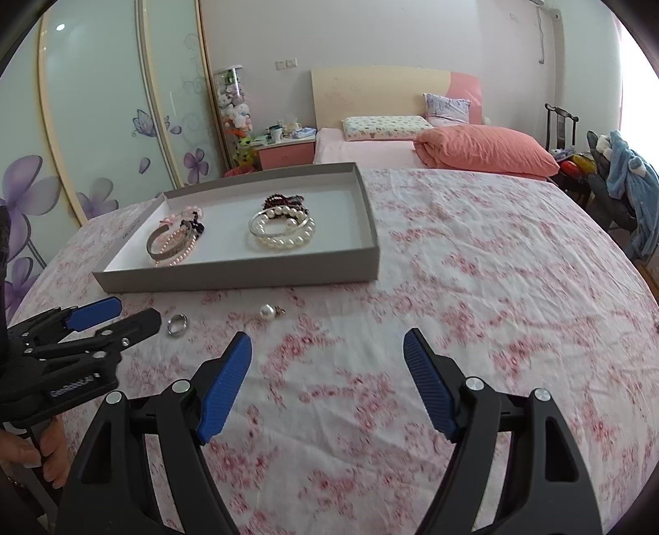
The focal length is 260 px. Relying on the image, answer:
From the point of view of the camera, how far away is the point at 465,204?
0.301 m

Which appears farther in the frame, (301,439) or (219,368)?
(301,439)

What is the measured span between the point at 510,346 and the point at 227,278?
23.3 centimetres

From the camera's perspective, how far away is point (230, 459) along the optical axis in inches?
4.37

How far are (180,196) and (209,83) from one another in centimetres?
210.4

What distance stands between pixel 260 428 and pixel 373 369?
8.0 cm

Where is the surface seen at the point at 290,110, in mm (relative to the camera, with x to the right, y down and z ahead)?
(-335, -1367, 1903)

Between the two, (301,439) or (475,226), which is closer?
(301,439)

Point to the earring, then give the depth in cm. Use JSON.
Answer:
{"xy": [269, 311], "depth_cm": 18.7}

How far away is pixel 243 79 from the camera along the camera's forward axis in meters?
1.682

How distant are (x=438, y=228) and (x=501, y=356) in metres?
0.160

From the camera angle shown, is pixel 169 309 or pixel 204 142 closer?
pixel 169 309

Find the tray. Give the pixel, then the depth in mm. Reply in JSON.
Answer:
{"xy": [246, 276], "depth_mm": 205}

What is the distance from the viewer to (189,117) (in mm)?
1453

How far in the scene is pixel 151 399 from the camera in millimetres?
65

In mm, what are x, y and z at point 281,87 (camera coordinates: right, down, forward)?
(-409, -1533, 1762)

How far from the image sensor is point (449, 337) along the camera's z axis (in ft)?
0.535

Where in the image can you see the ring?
[177, 324]

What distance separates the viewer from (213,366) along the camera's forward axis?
8.5 centimetres

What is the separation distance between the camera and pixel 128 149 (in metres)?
0.946

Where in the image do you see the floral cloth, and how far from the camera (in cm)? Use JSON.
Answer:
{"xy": [474, 288], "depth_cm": 19.3}
